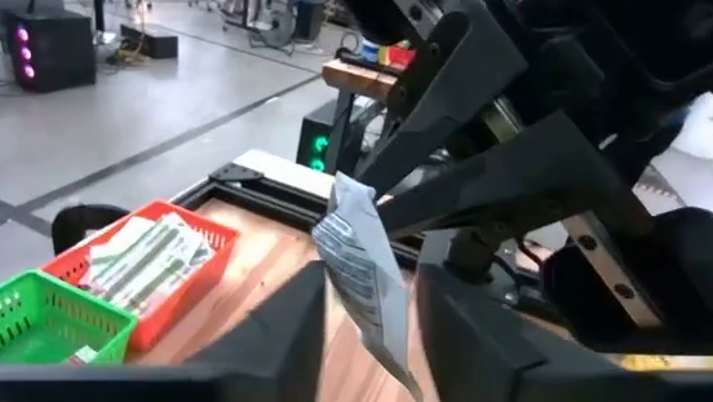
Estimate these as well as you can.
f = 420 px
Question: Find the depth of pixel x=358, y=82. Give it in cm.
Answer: 147.9

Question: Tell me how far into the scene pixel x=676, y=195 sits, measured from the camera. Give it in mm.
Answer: 3288

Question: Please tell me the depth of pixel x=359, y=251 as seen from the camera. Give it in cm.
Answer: 10.5

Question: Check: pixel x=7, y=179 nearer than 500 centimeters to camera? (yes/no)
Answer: yes

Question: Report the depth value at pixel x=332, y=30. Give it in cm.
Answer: 605.1

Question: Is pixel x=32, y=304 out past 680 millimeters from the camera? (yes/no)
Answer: no

